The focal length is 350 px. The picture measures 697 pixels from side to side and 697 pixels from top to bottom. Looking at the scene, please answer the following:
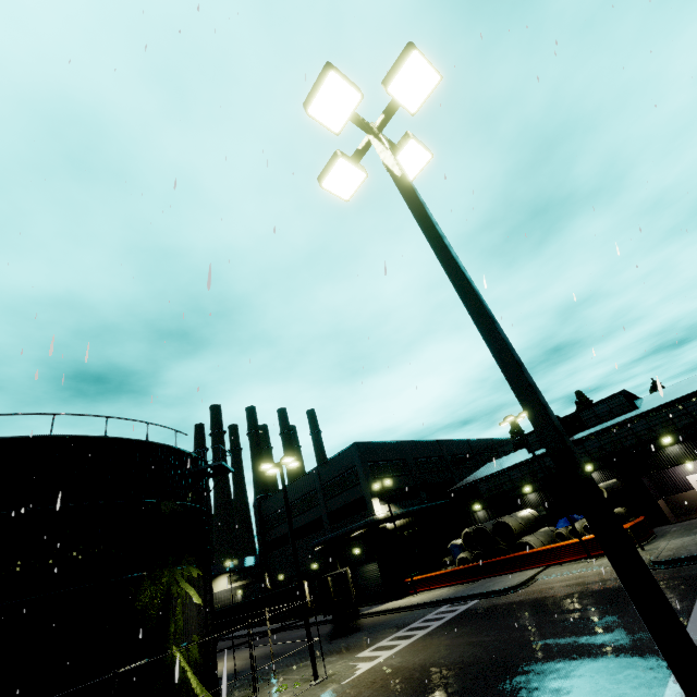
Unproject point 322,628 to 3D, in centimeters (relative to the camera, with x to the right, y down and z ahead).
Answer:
(-223, 2445, 3039)

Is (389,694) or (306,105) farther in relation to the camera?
(389,694)

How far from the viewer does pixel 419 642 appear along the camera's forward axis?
1731 centimetres

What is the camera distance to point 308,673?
16.1 metres

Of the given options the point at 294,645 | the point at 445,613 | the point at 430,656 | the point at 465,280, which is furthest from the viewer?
the point at 294,645

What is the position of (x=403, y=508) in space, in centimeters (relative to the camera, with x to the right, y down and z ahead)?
(612, 1775, 3878)

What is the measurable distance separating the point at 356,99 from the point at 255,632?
53.1 m

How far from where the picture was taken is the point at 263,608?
38.3 m

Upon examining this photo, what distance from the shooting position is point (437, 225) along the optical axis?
15.0 feet

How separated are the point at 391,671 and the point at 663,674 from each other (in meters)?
10.1

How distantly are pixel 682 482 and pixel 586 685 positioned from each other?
27.9 meters

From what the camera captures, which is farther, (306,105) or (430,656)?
(430,656)

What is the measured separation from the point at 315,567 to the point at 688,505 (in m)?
36.6

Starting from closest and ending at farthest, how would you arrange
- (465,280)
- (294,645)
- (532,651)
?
(465,280) < (532,651) < (294,645)

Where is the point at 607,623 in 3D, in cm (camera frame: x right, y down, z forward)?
(913, 971, 1230)

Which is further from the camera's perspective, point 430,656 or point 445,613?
point 445,613

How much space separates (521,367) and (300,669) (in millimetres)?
23549

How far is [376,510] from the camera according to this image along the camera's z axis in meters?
36.0

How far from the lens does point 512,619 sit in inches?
639

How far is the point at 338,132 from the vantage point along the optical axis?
5625 mm

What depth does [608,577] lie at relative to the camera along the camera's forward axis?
17.9m

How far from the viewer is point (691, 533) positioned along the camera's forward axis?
2127 cm

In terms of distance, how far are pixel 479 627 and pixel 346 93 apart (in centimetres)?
2135
